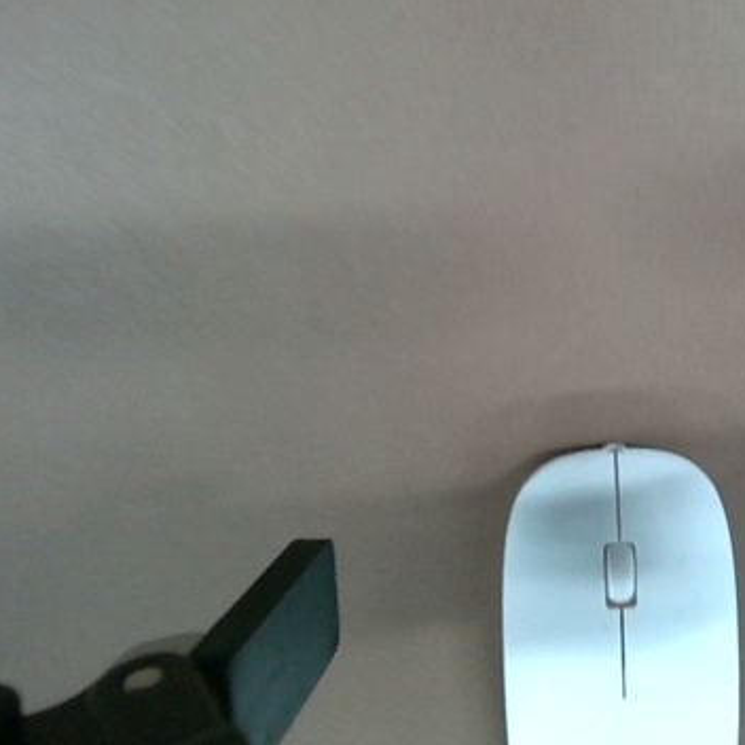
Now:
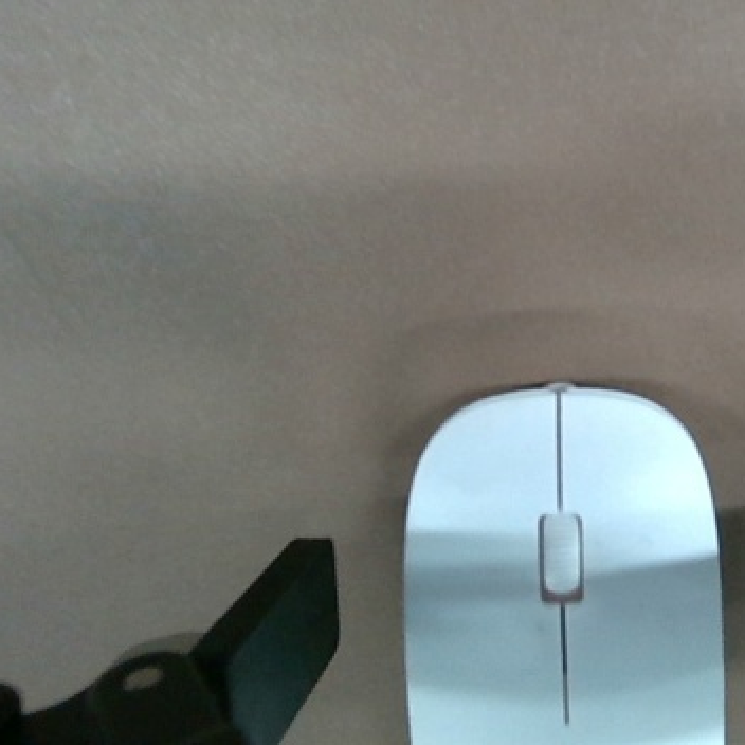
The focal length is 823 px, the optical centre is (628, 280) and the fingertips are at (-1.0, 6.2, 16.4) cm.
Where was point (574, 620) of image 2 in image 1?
[630, 622]
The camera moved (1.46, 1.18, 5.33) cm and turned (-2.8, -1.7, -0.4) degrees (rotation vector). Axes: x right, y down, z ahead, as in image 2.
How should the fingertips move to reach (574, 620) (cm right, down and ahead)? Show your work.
In image 1: (630, 622)
Lens distortion: small
With the camera's turn undone = (630, 622) rotated by (2.8, 1.7, 0.4) degrees = (652, 576)
Disparity in x = 652 - 574 = 78 px
Pixels from centre = 652 - 628 = 24 px
Depth = (focal length * move right - pixels from centre * move ahead) / disparity = (823 * 1.46 - 24 * 5.33) / 78 = (1201.58 - 127.92) / 78 = 1073.66 / 78 = 13.8 cm
Right of the camera = (x - centre x) * depth / focal length = (574 - 628) * 13.8 / 823 = -0.9 cm
Down from the camera = (y - centre y) * depth / focal length = (620 - 280) * 13.8 / 823 = 5.7 cm
From the fingertips = (right, down, depth) - fingertips = (-0.9, 5.7, 13.8) - (-1.0, 6.2, 16.4) = (0.1, -0.5, -2.6) cm
Between the fingers? maybe
